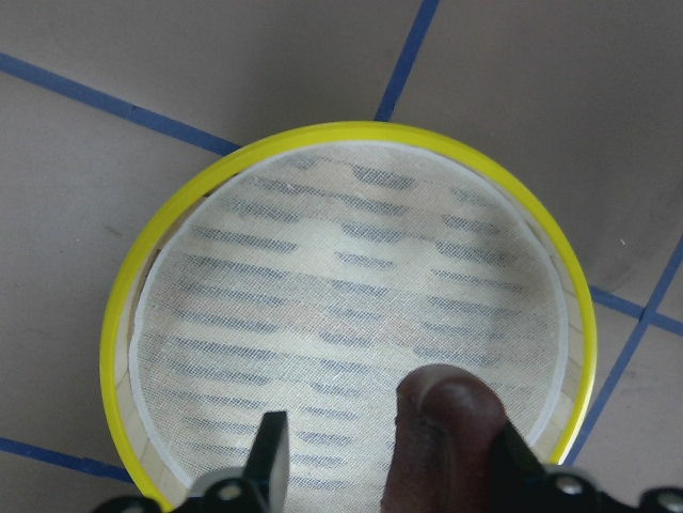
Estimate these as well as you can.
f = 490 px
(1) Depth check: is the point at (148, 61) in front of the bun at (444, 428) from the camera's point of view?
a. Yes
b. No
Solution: b
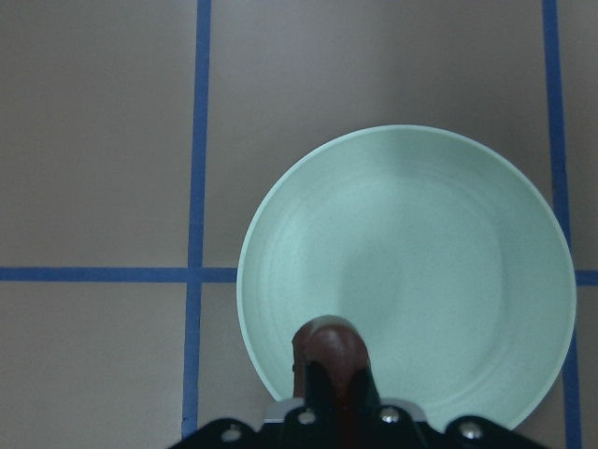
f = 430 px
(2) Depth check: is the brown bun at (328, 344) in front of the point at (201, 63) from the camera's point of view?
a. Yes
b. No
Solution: a
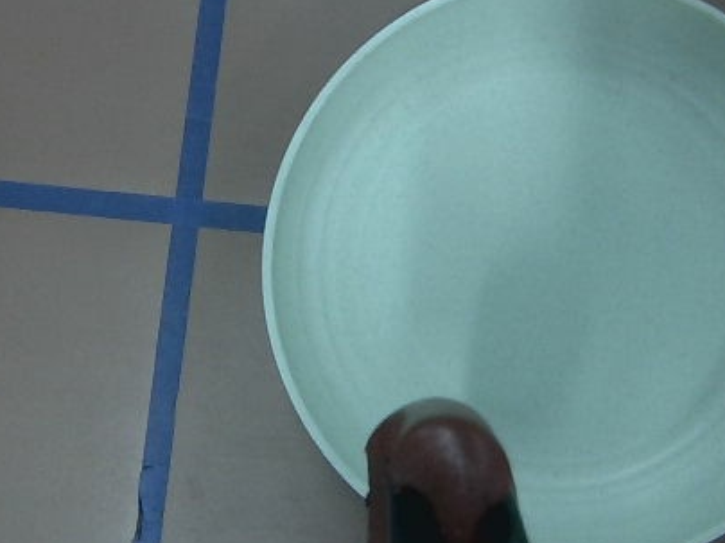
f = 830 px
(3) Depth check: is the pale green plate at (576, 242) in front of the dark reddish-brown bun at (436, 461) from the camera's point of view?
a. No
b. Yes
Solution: a
